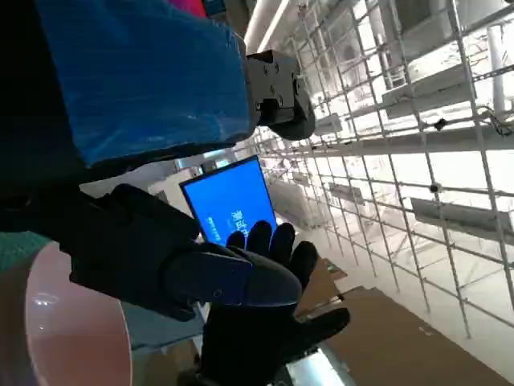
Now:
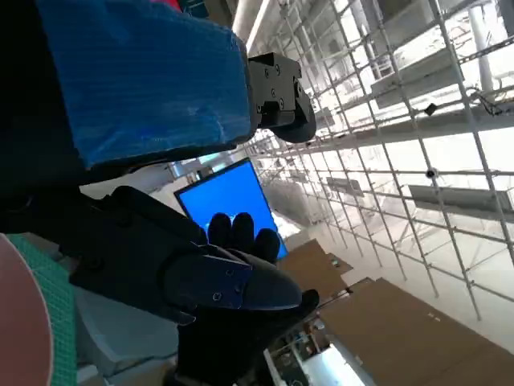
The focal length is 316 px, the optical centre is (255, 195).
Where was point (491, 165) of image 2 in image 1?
[495, 185]
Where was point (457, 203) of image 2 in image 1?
[458, 220]
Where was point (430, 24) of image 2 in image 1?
[448, 39]
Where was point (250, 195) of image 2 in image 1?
[255, 193]
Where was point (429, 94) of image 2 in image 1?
[440, 109]
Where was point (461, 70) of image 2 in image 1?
[474, 88]
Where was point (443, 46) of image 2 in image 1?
[458, 62]
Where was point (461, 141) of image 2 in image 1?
[468, 158]
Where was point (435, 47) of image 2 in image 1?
[450, 63]
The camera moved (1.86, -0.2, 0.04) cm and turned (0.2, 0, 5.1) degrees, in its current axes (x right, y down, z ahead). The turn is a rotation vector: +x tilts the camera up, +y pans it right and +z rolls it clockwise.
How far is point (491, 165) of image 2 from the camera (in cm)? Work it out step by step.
Match in image 1: (495, 185)
Lens distortion: small
Corrected for the turn = (495, 185) rotated by (-0.2, 0, -5.1) degrees = (493, 165)
Disparity in x = 493 − 491 = 2 px, too small to triangulate
Estimated depth ≈ 241.8 cm
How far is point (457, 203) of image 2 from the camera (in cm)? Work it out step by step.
Match in image 1: (458, 220)
Lens distortion: small
Corrected for the turn = (458, 220) rotated by (-0.2, 0, -5.1) degrees = (460, 203)
Disparity in x = 460 − 457 = 3 px, too small to triangulate
Estimated depth ≈ 291.7 cm
